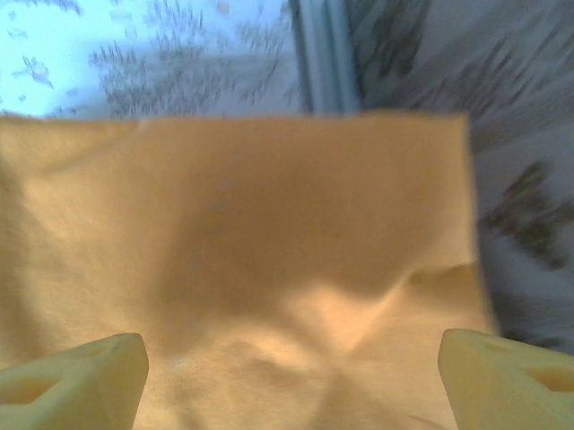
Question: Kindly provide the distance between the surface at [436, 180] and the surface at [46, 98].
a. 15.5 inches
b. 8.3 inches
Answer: b

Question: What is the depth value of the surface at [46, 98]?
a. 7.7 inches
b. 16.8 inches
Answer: a

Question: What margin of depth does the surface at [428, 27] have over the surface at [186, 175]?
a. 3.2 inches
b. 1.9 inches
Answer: a

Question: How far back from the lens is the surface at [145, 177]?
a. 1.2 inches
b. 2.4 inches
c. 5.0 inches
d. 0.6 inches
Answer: c

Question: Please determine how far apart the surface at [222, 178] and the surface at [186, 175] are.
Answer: 0.5 inches

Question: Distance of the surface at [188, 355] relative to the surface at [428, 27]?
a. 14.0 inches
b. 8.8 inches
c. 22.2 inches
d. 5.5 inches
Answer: b

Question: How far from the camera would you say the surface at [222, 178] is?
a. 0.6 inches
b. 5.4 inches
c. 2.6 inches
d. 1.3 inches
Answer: b

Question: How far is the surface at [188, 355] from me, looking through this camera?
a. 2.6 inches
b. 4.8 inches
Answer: b

